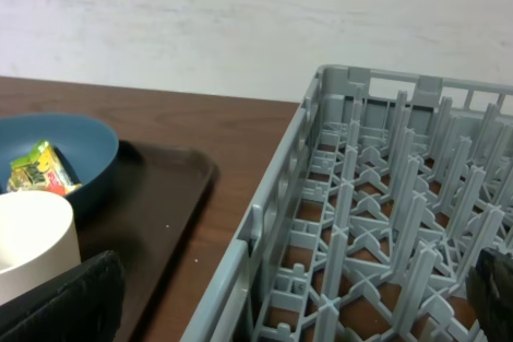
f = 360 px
* **the white cup located at (x=6, y=251) approach depth from the fingertips (centimetres):** 11
* **the white cup located at (x=6, y=251) lateral side relative to the gripper:** left
